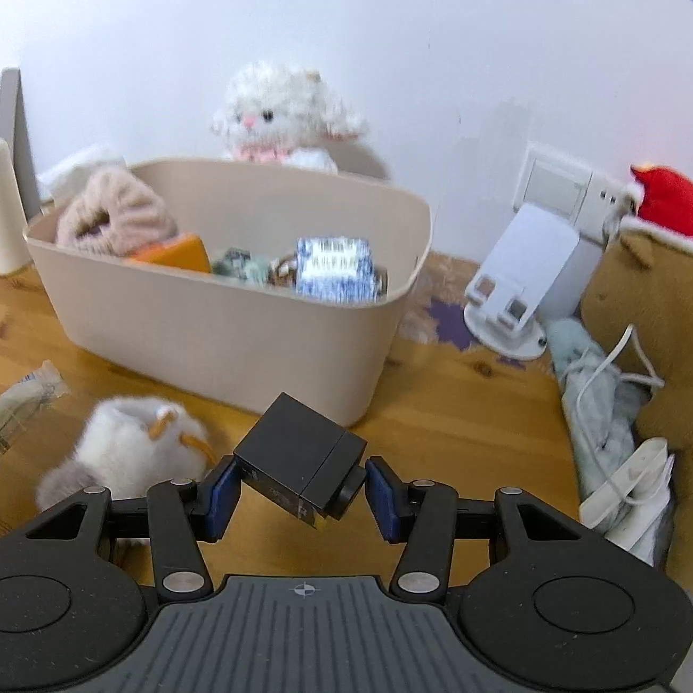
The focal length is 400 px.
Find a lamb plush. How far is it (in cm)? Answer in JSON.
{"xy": [278, 116], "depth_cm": 32.2}
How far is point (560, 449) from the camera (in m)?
0.270
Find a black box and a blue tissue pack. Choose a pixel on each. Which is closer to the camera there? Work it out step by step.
Black box: pixel (301, 460), depth ≈ 12.0 cm
Blue tissue pack: pixel (334, 268), depth ≈ 22.7 cm
Compare the depths: 12.0 < 22.7
Closer to the camera: black box
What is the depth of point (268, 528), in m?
0.213
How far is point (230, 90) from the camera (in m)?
0.314
